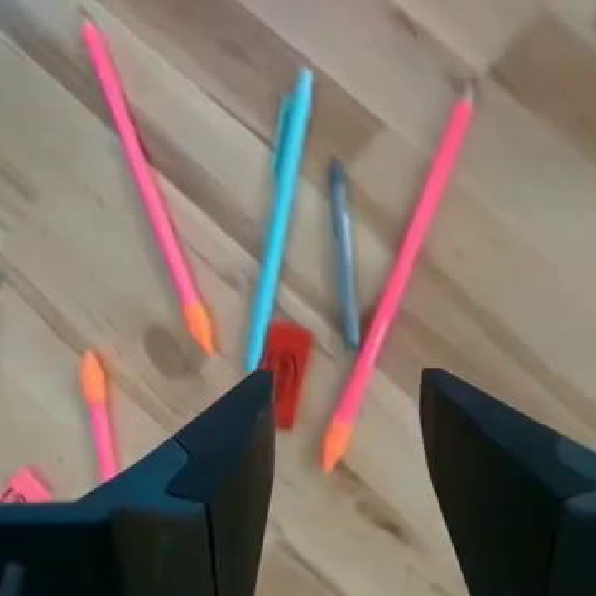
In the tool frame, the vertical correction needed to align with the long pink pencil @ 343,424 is 3.5 in down.
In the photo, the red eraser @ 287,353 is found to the left of the gripper.
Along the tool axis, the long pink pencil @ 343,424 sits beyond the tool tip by 4.7 in.
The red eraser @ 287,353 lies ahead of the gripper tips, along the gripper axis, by 5.3 in.
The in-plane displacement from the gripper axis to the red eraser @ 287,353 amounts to 0.7 in left and 2.3 in down.
